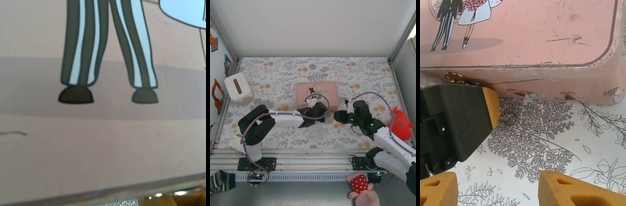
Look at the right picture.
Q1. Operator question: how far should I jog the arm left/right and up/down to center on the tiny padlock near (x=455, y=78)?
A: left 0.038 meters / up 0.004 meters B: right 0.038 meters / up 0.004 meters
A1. A

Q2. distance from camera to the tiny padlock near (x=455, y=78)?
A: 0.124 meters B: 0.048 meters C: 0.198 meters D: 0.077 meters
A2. C

